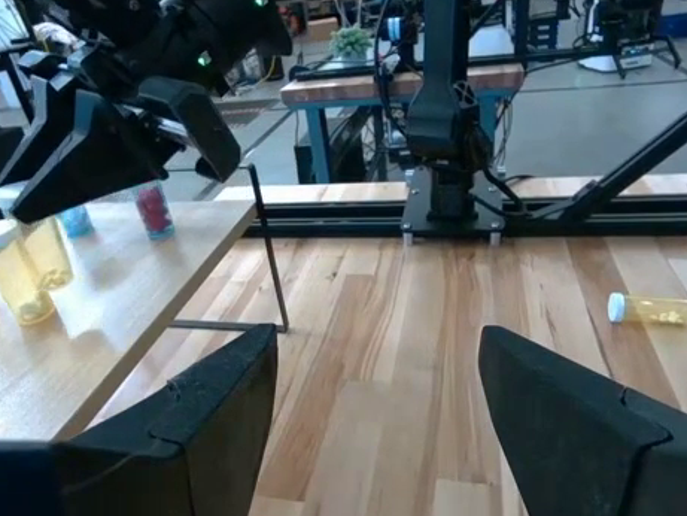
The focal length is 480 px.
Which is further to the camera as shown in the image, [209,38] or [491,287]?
[491,287]

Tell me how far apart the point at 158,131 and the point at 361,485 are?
0.264m

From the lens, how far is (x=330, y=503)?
1.060 feet

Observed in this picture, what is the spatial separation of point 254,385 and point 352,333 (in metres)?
0.397

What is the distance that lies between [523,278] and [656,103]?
12.212ft

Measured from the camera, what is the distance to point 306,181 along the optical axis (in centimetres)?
203.0

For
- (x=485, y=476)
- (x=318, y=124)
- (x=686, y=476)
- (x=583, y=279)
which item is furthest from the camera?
(x=318, y=124)

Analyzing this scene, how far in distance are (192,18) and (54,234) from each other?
0.154 meters

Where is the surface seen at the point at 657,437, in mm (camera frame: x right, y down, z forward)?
(40, 23, 60)

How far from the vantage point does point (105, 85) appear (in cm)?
26.8

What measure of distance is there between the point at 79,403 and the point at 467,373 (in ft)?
0.972

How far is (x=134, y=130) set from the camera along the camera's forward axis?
0.263m

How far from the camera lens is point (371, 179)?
242.5 cm

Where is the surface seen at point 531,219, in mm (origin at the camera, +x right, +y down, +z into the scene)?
(227, -46, 581)

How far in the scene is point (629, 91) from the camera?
3.758 metres

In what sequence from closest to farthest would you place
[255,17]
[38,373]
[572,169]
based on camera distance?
[38,373] < [255,17] < [572,169]

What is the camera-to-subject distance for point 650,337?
0.418 m

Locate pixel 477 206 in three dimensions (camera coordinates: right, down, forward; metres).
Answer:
(0.170, -0.065, 0.612)

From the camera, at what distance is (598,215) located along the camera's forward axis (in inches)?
22.69

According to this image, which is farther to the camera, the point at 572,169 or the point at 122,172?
the point at 572,169

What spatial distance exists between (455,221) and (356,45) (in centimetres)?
130.9

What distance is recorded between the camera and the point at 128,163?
10.61 inches

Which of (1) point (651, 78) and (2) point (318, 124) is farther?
(1) point (651, 78)
